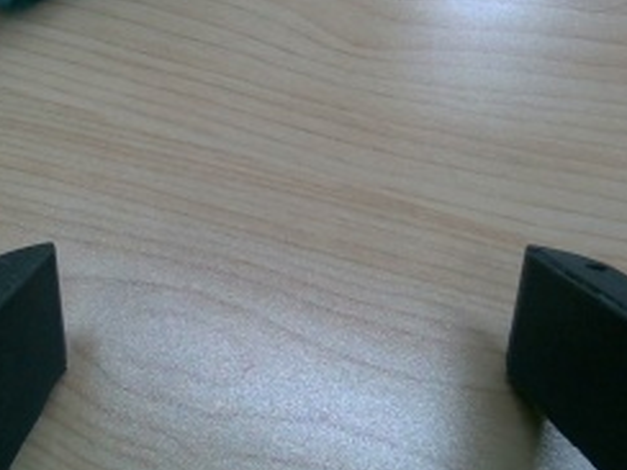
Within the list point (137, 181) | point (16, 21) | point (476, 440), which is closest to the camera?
point (476, 440)

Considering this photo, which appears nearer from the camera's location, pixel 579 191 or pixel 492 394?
pixel 492 394

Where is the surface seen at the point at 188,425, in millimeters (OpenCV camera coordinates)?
(-22, 33, 94)

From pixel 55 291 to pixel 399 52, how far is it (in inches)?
4.31

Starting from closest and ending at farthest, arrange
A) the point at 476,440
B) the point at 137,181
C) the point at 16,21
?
the point at 476,440 < the point at 137,181 < the point at 16,21

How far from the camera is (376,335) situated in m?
0.107

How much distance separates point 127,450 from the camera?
0.090 m

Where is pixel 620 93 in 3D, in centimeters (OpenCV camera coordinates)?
(7.6, -3.5, 15.1)

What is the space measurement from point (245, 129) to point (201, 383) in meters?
0.062

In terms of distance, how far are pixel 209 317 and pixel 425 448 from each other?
0.044 m

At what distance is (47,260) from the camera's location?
0.078 metres

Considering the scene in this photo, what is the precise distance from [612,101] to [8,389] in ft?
0.489

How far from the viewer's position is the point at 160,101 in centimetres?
13.4

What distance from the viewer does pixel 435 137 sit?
13.7 centimetres

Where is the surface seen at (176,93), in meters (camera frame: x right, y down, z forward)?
(-0.034, -0.035, 0.136)

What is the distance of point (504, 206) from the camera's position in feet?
0.418

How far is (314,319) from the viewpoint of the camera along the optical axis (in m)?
0.108

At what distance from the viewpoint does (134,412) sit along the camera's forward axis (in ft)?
0.309

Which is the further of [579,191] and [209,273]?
[579,191]

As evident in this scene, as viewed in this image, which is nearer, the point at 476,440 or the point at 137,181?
the point at 476,440

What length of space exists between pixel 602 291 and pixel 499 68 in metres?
0.092

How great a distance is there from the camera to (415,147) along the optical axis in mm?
134

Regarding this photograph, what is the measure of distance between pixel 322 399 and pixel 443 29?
0.109 meters
